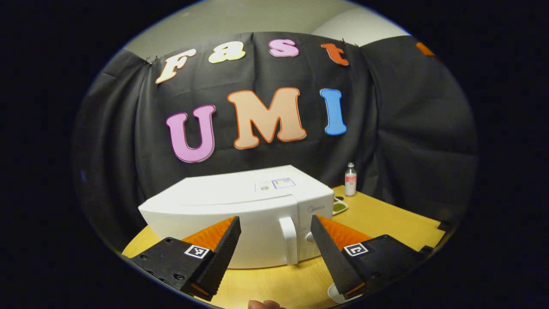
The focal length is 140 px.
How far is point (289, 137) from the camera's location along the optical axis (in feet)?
2.07

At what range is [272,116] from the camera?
60.3cm

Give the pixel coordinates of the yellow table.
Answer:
[386,219]

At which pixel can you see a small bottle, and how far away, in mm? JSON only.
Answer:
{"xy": [350, 179], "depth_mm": 574}

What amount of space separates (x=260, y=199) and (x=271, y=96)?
0.55 m

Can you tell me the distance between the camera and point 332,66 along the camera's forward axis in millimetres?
611

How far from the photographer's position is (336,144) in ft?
2.27

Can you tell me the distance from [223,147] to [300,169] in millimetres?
392

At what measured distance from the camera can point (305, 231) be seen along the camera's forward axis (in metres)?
0.21

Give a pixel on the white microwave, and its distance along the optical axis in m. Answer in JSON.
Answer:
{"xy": [240, 201], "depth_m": 0.221}

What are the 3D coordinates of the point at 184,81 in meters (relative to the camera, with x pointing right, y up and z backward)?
(-0.495, 0.476, -0.531)

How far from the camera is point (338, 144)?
691 mm

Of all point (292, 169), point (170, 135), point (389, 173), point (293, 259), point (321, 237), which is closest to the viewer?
point (321, 237)

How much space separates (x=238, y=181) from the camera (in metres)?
0.34

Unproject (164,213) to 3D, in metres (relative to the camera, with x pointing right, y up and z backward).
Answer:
(-0.201, -0.118, -0.173)

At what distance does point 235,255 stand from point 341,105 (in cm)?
85.3

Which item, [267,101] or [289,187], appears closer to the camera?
[289,187]

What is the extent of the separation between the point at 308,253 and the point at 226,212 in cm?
22.2

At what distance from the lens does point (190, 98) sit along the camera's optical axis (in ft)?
1.81

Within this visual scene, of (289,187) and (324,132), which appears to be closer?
(289,187)
